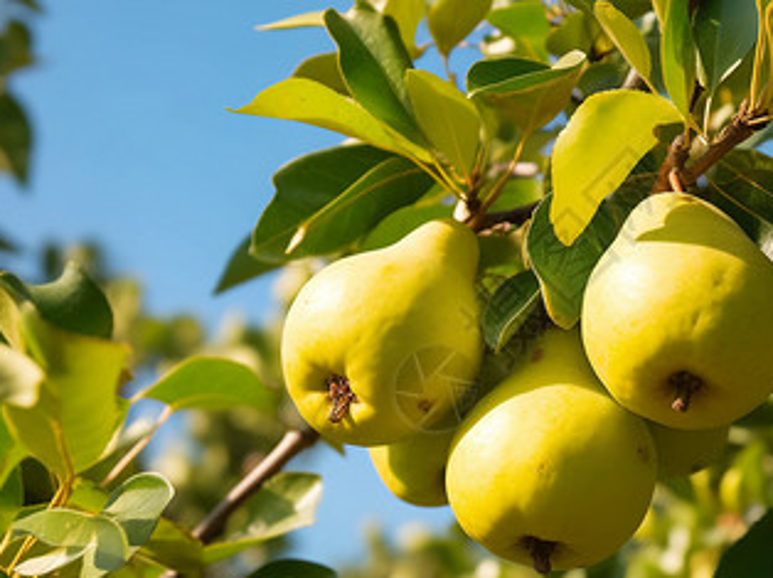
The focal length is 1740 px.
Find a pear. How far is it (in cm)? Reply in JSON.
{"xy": [550, 463], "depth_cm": 57.5}
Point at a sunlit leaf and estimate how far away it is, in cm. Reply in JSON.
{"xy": [601, 153], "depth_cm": 57.3}
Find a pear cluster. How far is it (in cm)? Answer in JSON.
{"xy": [564, 387], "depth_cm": 60.5}
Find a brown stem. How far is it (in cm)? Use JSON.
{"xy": [235, 502], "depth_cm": 76.0}
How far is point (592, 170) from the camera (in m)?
0.574
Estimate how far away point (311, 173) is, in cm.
72.8
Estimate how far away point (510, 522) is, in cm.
58.4
